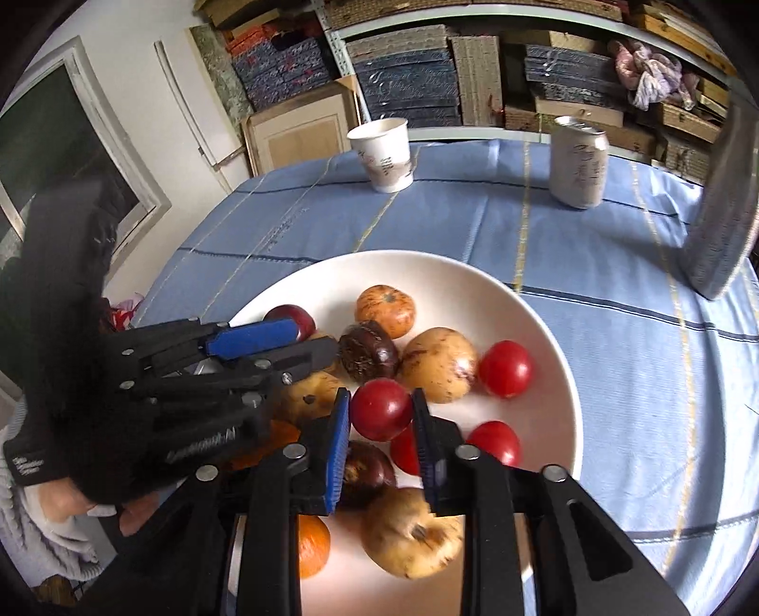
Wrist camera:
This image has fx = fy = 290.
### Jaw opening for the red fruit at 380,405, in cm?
2.6 cm

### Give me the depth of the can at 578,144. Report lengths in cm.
18.7 cm

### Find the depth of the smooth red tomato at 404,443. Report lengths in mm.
133 mm

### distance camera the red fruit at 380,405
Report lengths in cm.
10.9 cm

